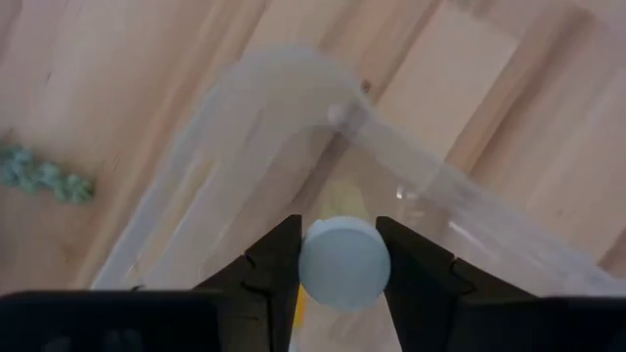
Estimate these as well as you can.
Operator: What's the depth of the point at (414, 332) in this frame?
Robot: 7.6 cm
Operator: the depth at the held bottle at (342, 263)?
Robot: 8.4 cm
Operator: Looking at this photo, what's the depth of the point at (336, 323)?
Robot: 16.6 cm
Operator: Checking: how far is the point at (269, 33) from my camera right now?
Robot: 15.1 cm
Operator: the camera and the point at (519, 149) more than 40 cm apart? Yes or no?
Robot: no
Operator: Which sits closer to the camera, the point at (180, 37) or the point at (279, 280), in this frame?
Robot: the point at (279, 280)
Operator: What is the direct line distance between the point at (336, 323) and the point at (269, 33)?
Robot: 15.0 cm
